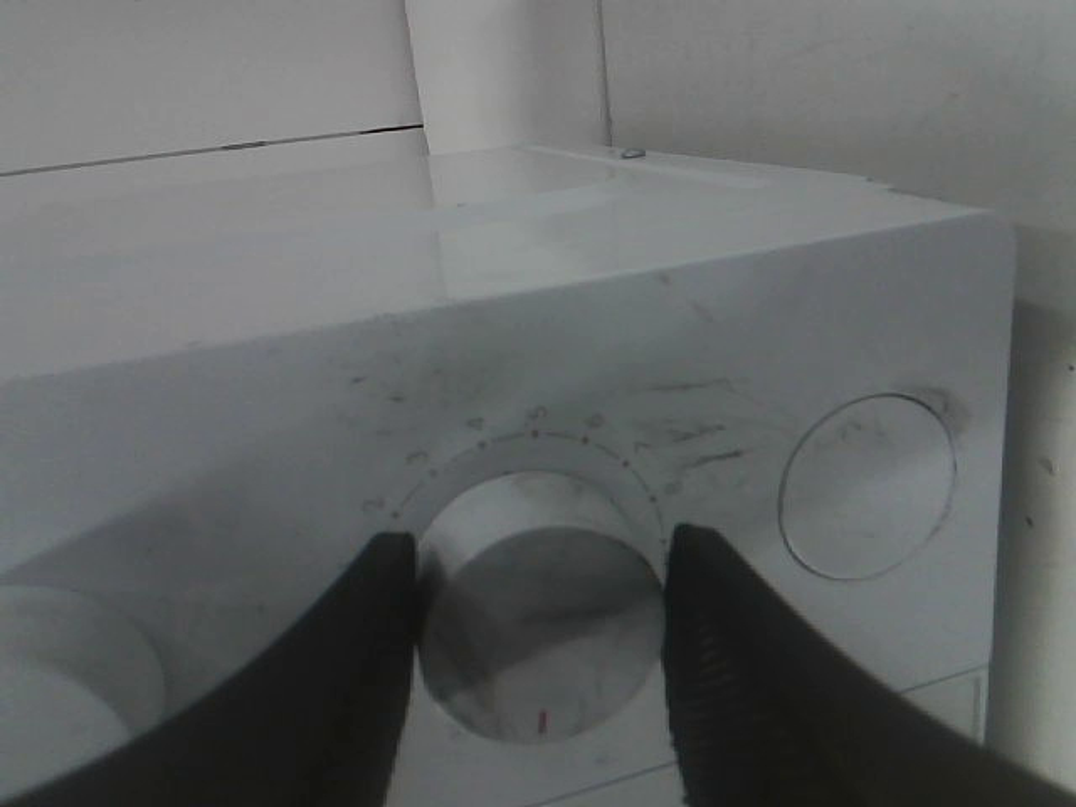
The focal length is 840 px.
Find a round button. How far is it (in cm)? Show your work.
Location: (870, 488)
Edge pixels: (795, 558), (938, 415)
Apparent span = √((938 − 795)² + (558 − 415)²) = 202 px
Physical span ≈ 3.5 cm
Depth = focal length × physical span / apparent span = 840 × 3.5 / 202 = 14.6 cm
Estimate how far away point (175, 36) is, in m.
0.735
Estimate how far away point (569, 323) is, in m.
0.127
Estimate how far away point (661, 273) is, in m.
0.129
